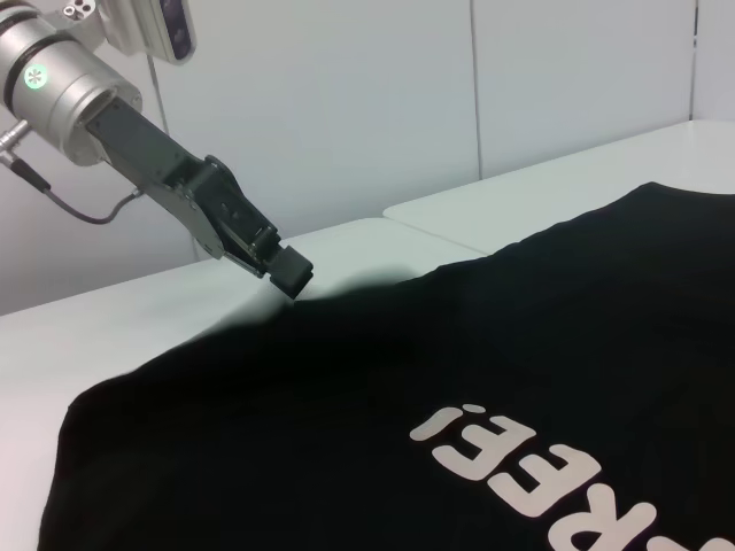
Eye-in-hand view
The distance between the camera and pixel x=342, y=176 comes out to 0.87 m.
The 3D distance between pixel x=614, y=292 and pixel x=264, y=133 comes to 0.45 m.
From the camera's viewpoint, the closer of pixel x=272, y=304 and pixel x=681, y=16 is pixel x=272, y=304.
In this image, the depth of pixel x=264, y=133 is roughly 0.82 m.
Measured from the camera, pixel x=614, y=292 is 0.55 m away.
